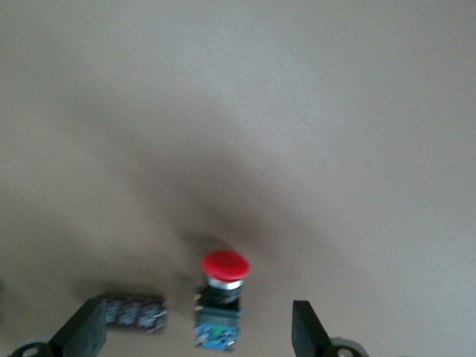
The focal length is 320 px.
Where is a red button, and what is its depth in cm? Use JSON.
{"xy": [222, 295], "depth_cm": 25.9}
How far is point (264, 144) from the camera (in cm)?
25.8
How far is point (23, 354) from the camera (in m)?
0.106
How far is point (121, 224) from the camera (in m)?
0.276
